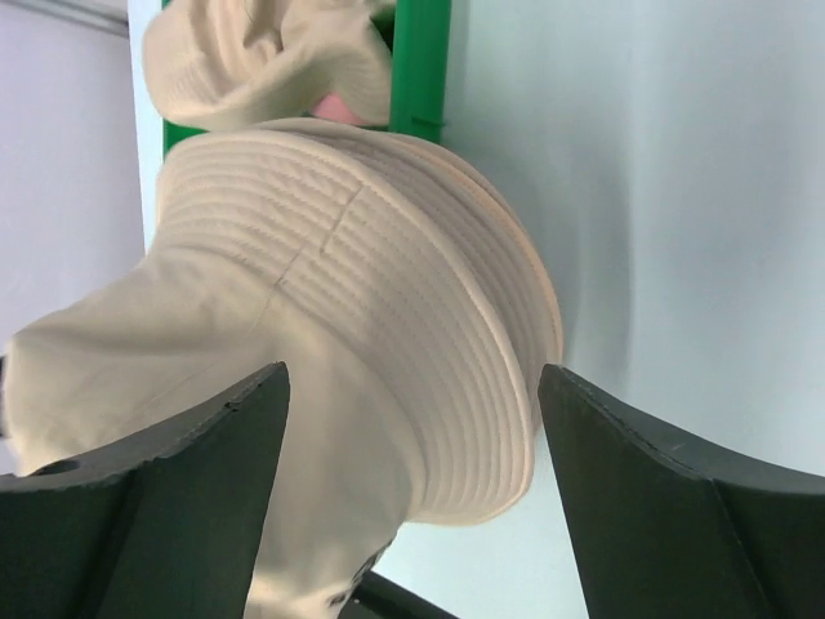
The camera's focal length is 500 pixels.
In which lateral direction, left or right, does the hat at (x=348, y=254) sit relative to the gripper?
Left

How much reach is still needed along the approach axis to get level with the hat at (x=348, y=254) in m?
Roughly 0.055 m

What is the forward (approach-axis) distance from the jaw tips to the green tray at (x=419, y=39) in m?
Roughly 0.277 m

